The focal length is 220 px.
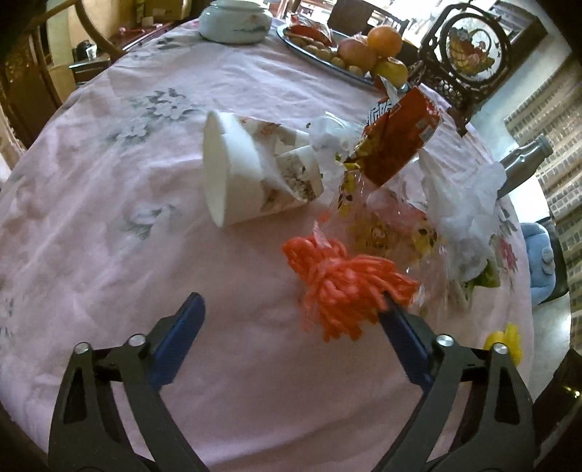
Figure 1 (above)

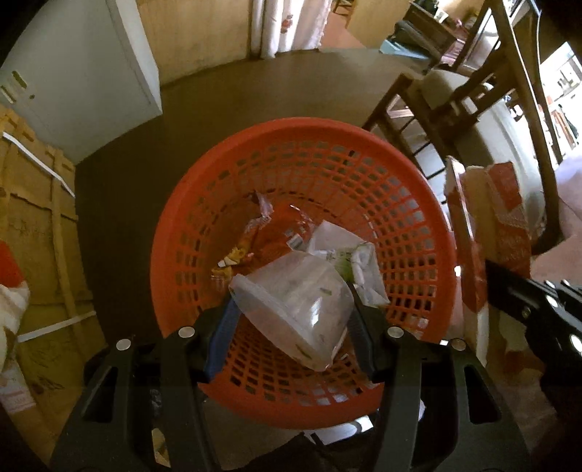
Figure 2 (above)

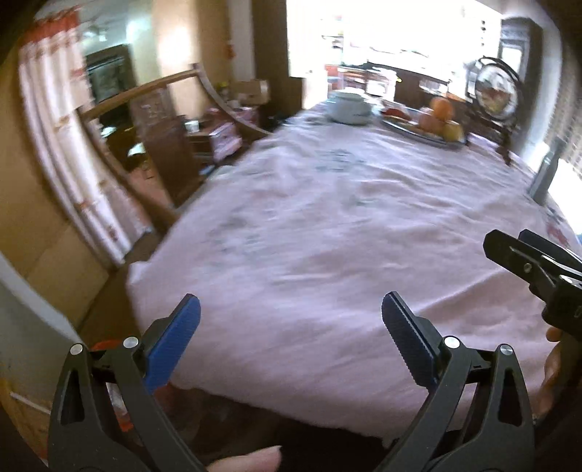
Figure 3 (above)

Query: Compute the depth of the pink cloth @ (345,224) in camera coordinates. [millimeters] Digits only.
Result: 279
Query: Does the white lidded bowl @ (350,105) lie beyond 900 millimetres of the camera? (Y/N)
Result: N
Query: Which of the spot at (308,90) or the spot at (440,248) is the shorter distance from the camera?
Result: spot at (440,248)
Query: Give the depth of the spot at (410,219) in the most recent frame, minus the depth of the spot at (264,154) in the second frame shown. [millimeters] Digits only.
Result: 130
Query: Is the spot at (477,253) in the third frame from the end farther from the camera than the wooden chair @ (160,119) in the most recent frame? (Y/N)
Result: N
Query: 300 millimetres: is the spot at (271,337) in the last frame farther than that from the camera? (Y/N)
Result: N
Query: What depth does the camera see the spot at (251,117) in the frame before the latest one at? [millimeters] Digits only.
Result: 835
